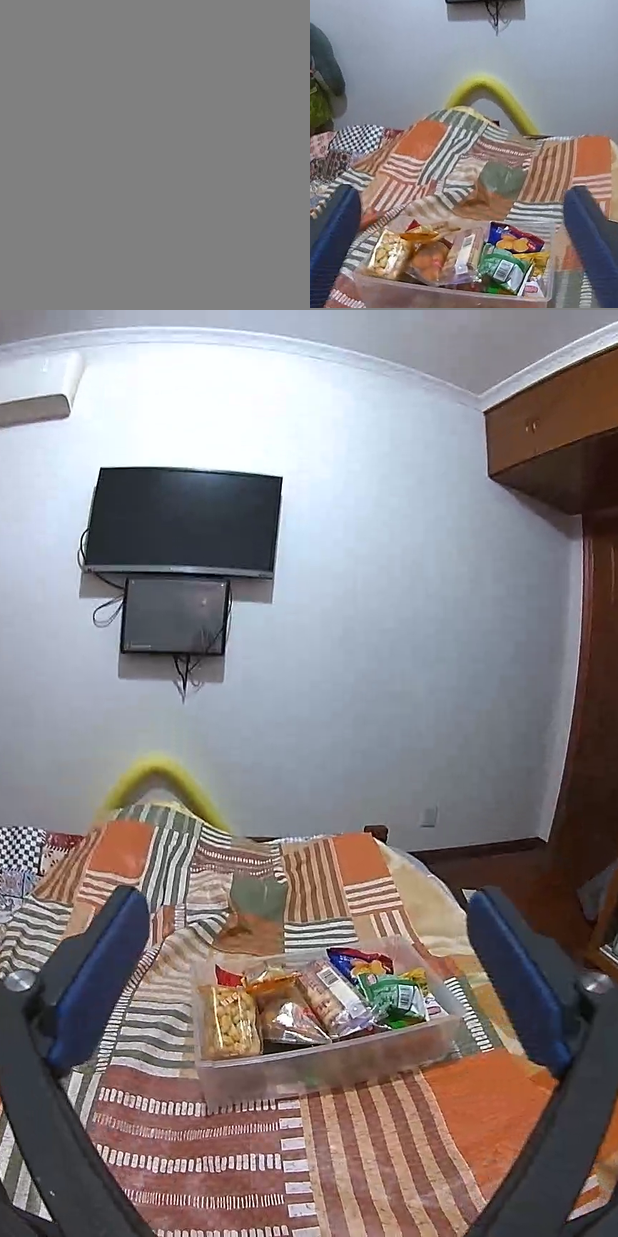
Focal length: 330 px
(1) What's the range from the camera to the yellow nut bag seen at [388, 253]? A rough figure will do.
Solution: 428 millimeters
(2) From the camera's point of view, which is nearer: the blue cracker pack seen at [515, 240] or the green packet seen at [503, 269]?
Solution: the green packet
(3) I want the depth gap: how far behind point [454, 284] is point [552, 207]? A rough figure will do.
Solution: 359 millimeters
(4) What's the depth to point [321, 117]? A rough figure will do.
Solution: 1908 millimeters
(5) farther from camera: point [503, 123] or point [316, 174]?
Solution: point [503, 123]
